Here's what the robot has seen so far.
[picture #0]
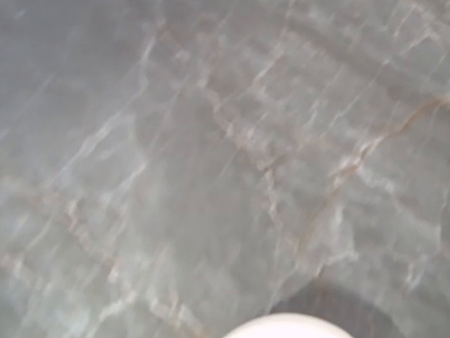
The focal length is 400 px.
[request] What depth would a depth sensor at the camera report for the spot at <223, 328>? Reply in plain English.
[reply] The depth is 103 millimeters.
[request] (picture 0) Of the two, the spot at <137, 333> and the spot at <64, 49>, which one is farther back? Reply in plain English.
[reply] The spot at <64, 49> sits farther back.
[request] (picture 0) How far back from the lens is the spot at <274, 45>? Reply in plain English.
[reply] I'd say 128 millimeters.
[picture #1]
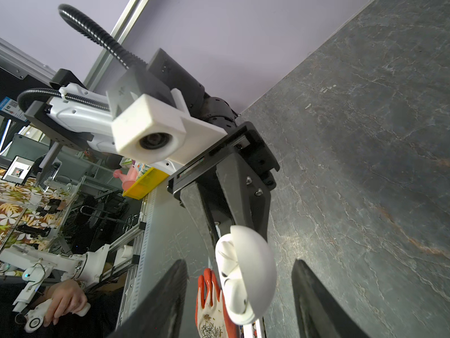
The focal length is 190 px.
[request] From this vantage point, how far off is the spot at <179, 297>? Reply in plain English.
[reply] Roughly 88 millimeters.
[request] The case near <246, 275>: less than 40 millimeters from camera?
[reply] No.
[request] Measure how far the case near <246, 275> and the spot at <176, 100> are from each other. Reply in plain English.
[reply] Roughly 114 millimeters.
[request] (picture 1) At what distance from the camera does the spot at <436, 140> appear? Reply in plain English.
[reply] The depth is 253 millimeters.
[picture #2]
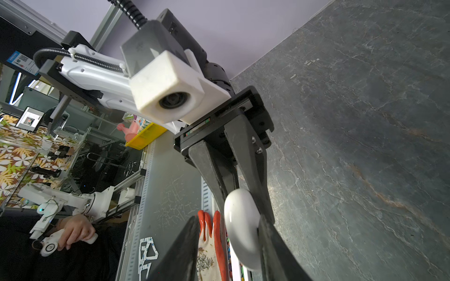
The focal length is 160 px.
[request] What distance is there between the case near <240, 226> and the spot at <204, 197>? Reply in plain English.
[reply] My estimate is 406 millimeters.
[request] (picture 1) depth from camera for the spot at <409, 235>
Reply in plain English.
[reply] The spot at <409, 235> sits about 239 millimeters away.
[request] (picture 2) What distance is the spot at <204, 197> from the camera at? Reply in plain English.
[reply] 476 millimeters from the camera.
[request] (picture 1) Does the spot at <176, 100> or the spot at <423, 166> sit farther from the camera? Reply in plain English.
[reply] The spot at <423, 166> is the more distant one.
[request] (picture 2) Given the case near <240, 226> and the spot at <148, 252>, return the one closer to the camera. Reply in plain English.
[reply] The case near <240, 226> is closer to the camera.
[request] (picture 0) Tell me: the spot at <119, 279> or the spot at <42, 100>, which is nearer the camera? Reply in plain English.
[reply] Looks like the spot at <119, 279>.
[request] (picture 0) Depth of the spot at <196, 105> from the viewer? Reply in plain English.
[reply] Around 126 millimeters.
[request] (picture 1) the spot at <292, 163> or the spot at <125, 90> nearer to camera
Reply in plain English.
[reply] The closer one is the spot at <125, 90>.
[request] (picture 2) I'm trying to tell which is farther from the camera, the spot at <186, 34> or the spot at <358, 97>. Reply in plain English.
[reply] The spot at <358, 97> is farther.
